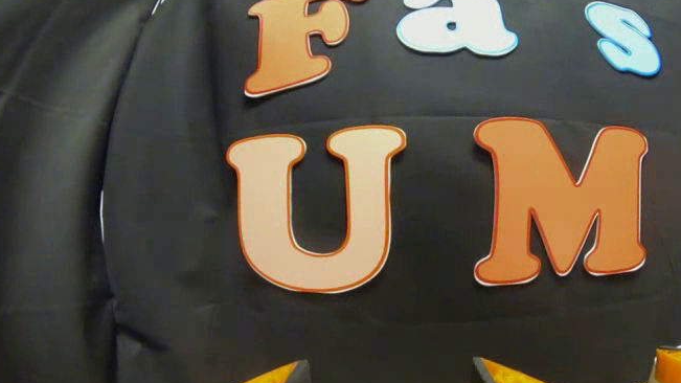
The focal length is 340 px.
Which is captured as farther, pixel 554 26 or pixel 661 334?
pixel 554 26

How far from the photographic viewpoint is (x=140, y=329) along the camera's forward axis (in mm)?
517

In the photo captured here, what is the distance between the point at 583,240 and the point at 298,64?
61.9 cm

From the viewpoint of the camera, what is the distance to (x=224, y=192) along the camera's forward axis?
57.6 centimetres

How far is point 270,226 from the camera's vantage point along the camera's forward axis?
53.7cm

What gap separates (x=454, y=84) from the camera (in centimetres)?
52.8

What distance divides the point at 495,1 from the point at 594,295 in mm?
699

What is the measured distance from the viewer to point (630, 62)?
0.466 m

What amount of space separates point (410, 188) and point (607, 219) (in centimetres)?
36.6

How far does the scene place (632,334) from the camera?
0.409 meters

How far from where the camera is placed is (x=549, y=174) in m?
0.477

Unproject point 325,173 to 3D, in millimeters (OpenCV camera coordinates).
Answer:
(-24, -33, 536)

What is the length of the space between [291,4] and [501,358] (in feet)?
2.902

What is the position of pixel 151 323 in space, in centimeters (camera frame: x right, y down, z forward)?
(-37.2, 26.9, 52.0)

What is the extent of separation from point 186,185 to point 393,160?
37.7cm

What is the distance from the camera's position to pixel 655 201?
0.428 metres

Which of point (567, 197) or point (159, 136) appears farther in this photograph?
point (159, 136)

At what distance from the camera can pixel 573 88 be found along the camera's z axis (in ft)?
1.621

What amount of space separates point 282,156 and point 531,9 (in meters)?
0.619

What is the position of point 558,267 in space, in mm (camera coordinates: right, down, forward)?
(359, 138, 458)
